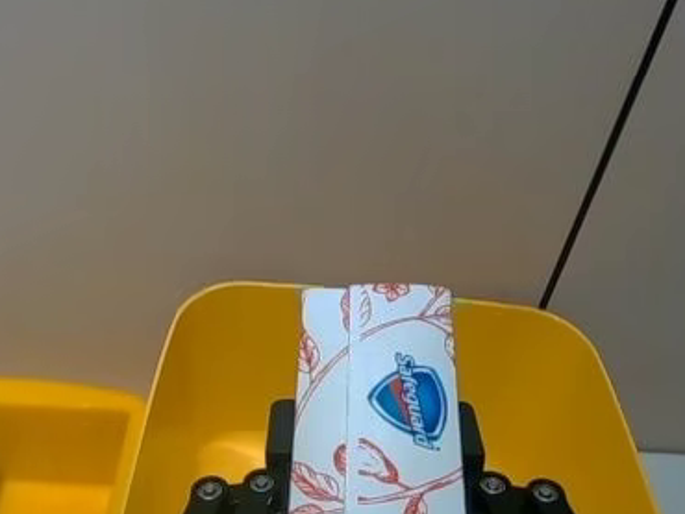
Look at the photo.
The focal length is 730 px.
What's the camera depth reading for the point at (124, 370)? Answer: 396 millimeters.
Determine whether the point at (265, 298) is positioned at a distance of less than 200 millimeters from the camera. (Y/N) Answer: N
How far does the point at (163, 405) lie from the point of view of this shot? Answer: The camera is 317 millimeters from the point at (163, 405).
